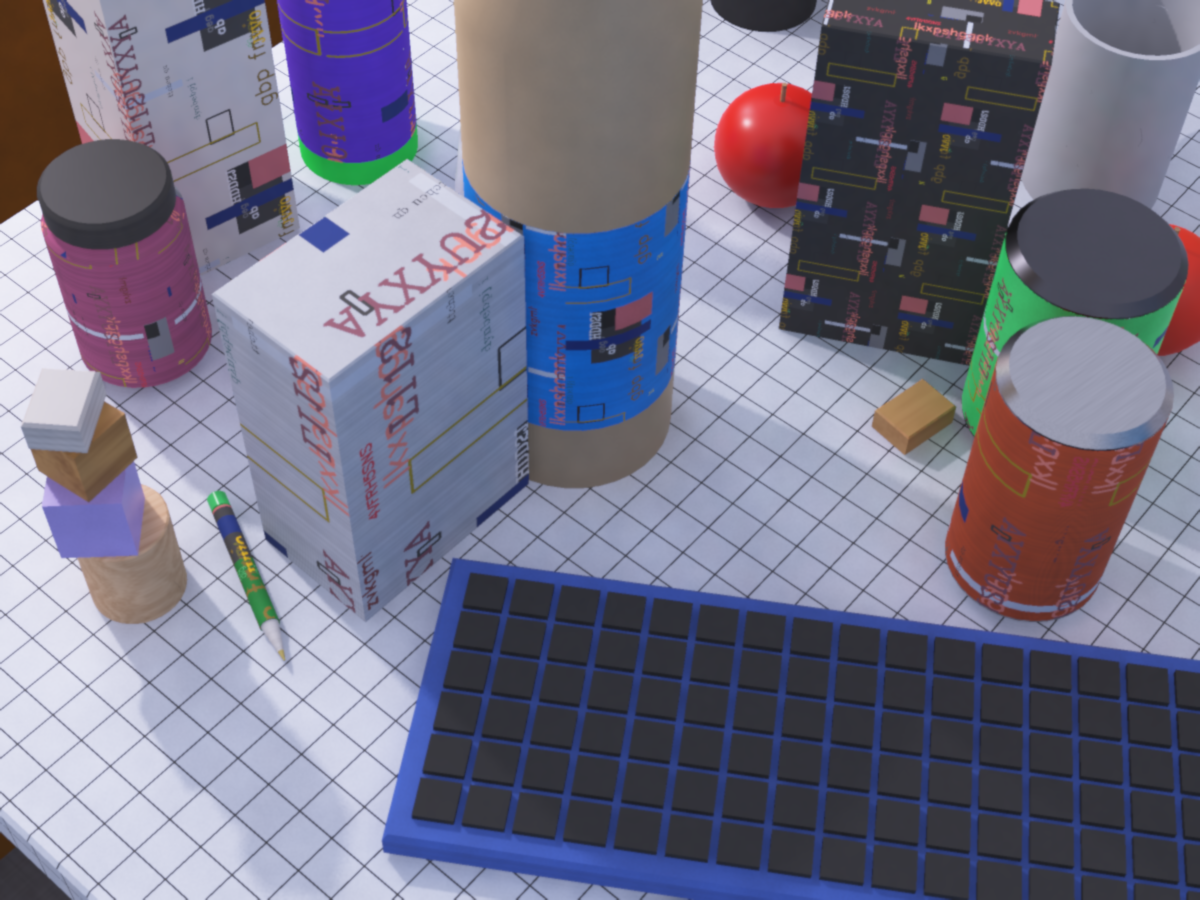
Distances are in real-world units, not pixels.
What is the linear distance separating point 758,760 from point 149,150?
1.183 feet

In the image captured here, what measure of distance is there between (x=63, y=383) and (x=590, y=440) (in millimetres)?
219

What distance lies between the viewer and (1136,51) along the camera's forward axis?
88.3 cm

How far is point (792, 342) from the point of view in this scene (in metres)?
0.84

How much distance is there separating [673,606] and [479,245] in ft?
0.56

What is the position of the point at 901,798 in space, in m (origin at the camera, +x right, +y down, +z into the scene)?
(0.114, 0.132, 0.674)

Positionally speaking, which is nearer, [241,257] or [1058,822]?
[1058,822]

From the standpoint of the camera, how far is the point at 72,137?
45.26 inches

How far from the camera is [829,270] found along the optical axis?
0.80 metres

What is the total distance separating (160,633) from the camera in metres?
0.73

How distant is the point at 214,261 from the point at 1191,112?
51.4 centimetres

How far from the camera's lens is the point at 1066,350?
2.205ft

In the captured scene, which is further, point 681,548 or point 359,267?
point 681,548

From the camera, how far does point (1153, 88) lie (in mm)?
821

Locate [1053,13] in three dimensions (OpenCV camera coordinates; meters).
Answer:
(0.180, -0.174, 0.710)

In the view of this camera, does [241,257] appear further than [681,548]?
Yes

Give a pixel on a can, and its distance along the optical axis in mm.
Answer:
(1055, 466), 659 mm

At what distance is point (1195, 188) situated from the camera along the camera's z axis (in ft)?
2.98

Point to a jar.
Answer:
(124, 262)
